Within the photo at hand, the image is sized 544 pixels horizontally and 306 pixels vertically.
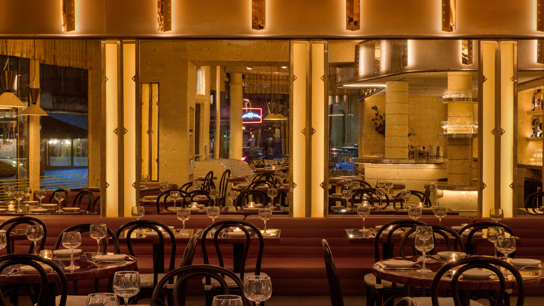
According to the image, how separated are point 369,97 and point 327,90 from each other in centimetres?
95

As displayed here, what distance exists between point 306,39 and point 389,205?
7.35 feet

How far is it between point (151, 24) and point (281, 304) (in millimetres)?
3223

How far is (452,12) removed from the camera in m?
7.37

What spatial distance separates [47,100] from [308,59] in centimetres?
325

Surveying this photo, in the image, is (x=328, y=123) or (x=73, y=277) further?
(x=328, y=123)

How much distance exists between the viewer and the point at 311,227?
7.23m

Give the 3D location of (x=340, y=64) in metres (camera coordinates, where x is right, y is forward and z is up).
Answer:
(0.75, 7.78, 0.97)

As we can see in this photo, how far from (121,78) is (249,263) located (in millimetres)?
2609

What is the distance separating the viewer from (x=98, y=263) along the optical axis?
484cm

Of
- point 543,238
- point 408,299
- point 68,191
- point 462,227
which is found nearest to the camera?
point 408,299

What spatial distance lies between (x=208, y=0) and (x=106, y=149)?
6.46ft

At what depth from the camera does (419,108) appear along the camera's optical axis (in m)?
9.99

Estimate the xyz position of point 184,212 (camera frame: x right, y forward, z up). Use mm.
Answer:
(-813, 6719, -552)

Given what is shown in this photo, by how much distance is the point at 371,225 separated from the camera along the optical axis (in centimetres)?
716

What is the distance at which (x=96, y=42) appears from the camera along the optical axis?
25.9 ft

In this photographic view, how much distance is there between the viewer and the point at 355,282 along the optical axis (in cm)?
648

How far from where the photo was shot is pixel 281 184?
8.29m

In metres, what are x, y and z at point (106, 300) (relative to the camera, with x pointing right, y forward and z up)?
(-0.61, 2.67, -0.55)

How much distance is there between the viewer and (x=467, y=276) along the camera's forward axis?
400 centimetres

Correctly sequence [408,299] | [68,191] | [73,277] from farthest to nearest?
[68,191] → [73,277] → [408,299]

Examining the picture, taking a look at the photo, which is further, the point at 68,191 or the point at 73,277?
the point at 68,191

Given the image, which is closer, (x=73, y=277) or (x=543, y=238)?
(x=73, y=277)
